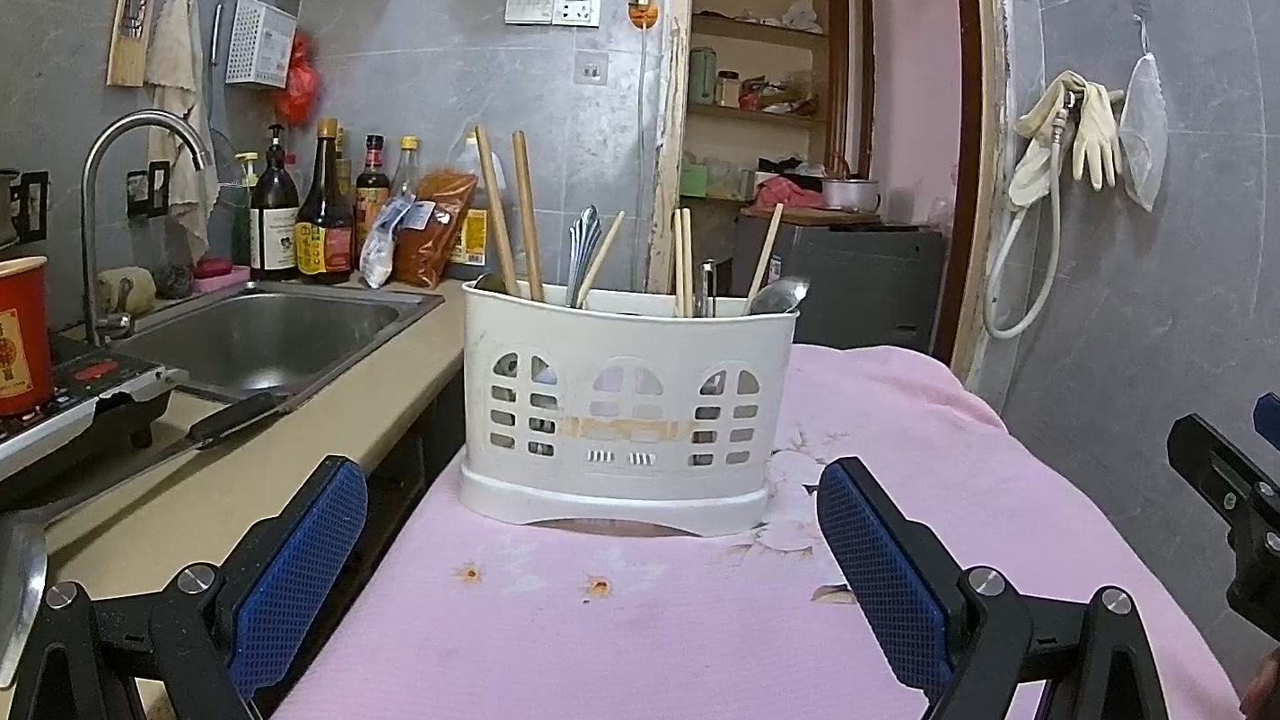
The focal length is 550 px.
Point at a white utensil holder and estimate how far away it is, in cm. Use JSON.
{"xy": [620, 410], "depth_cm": 27.3}
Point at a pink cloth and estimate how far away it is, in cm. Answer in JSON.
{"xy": [521, 694], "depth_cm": 17.4}
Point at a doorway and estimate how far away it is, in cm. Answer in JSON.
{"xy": [815, 90], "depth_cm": 208.4}
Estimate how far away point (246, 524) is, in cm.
24.1
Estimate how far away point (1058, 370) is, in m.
0.788
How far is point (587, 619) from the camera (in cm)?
22.0
